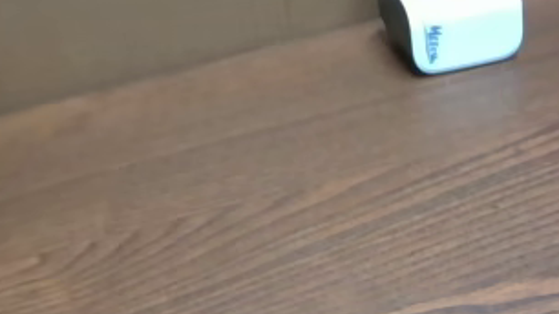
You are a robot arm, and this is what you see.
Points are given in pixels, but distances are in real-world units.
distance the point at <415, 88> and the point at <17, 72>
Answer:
Straight line: 39.3 centimetres.
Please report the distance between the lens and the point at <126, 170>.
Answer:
Its depth is about 46.4 centimetres.
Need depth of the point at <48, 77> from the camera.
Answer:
Somewhere near 59.9 centimetres.
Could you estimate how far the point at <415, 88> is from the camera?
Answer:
Around 50.9 centimetres.
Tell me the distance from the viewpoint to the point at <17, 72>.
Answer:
Maybe 58.7 centimetres.
